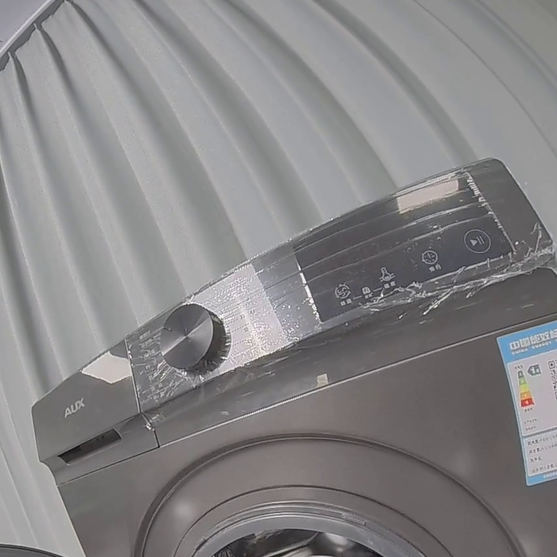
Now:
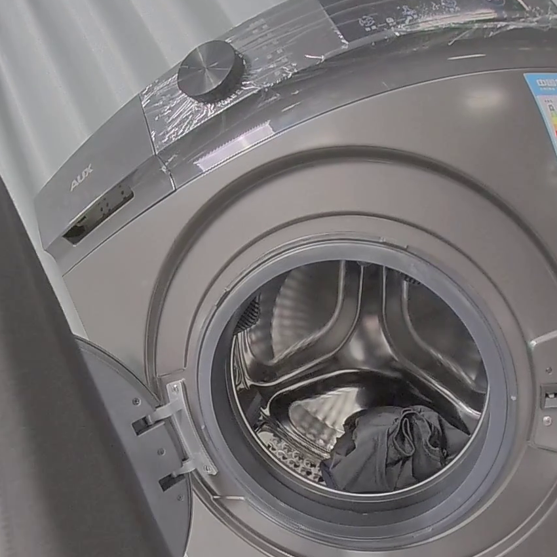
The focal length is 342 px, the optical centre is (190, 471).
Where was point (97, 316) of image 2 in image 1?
[91, 534]
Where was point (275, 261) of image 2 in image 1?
[248, 522]
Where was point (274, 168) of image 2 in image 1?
[247, 443]
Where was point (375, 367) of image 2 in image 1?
[348, 551]
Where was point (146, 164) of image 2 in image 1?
[132, 418]
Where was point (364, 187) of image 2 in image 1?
[328, 467]
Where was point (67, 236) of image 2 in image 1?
[62, 456]
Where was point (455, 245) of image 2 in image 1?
[410, 517]
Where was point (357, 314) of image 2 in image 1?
hidden
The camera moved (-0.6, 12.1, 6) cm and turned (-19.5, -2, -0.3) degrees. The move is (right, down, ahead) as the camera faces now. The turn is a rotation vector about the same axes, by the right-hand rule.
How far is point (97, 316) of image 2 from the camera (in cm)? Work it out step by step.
Match in image 1: (91, 534)
Lens distortion: too large to triangulate
Depth ≈ 41.0 cm
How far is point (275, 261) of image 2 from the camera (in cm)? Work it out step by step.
Match in image 1: (248, 522)
Lens distortion: too large to triangulate
Depth ≈ 26.4 cm
